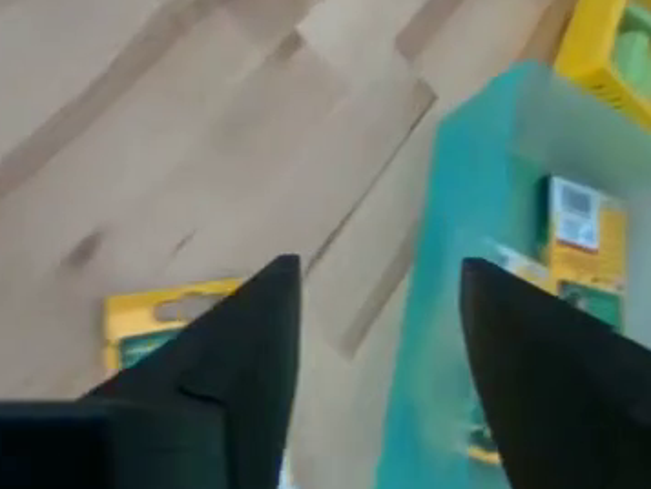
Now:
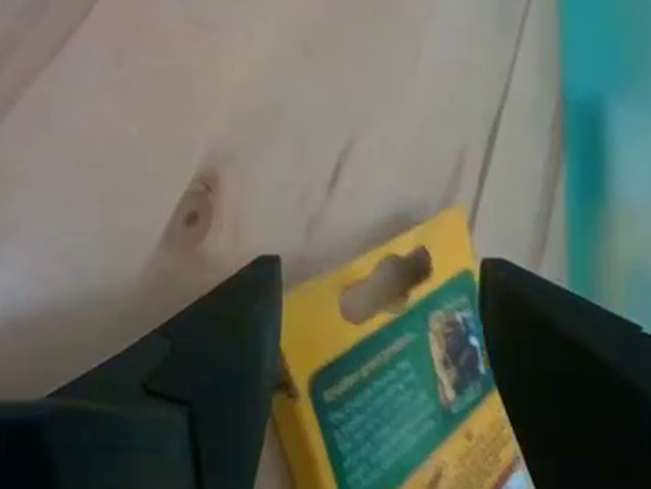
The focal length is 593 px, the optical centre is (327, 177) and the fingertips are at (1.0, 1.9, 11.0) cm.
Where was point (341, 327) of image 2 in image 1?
[149, 321]
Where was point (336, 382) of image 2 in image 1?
[138, 345]
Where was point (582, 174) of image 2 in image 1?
[424, 277]
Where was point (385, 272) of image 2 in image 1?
[191, 301]
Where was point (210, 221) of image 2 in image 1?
[88, 260]
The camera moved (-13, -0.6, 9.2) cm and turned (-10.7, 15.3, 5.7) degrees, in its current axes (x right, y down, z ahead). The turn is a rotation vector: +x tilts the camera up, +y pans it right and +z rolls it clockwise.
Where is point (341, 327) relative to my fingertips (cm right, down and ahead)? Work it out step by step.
In image 1: (149, 321)
Lens distortion: small
Without the rotation = (149, 321) rotated by (10.7, -15.3, -5.7) degrees = (-22, 244)
Parallax in x = -22 - 341 = -363 px
Pixels from centre = -22 - 327 = -349 px
Depth = (focal length × move right - pixels from centre × move ahead) / parallax = (593 × (-13) - (-349) × 9.2) / (-363) = (-7709 - (-3210.8)) / (-363) = -4498.2 / (-363) = 12.4 cm
Right of the camera = (x - centre x) × depth / focal length = (341 - 327) × 12.4 / 593 = 0.3 cm
Down from the camera = (y - centre y) × depth / focal length = (327 - 177) × 12.4 / 593 = 3.1 cm
Offset = (right, down, depth) - fingertips = (0.3, 3.1, 12.4) - (1.0, 1.9, 11.0) = (-0.7, 1.2, 1.4) cm
Would closing now pinch that exact spot? maybe
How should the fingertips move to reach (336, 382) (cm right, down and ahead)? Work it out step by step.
In image 1: (138, 345)
Lens distortion: small
Without the rotation = (138, 345) rotated by (10.7, -15.3, -5.7) degrees = (-31, 271)
Parallax in x = -31 - 336 = -367 px
Pixels from centre = -31 - 327 = -358 px
Depth = (focal length × move right - pixels from centre × move ahead) / parallax = (593 × (-13) - (-358) × 9.2) / (-367) = (-7709 - (-3293.6)) / (-367) = -4415.4 / (-367) = 12.0 cm
Right of the camera = (x - centre x) × depth / focal length = (336 - 327) × 12.0 / 593 = 0.2 cm
Down from the camera = (y - centre y) × depth / focal length = (382 - 177) × 12.0 / 593 = 4.1 cm
Offset = (right, down, depth) - fingertips = (0.2, 4.1, 12.0) - (1.0, 1.9, 11.0) = (-0.8, 2.2, 1.0) cm
Would closing now pinch that exact spot? no
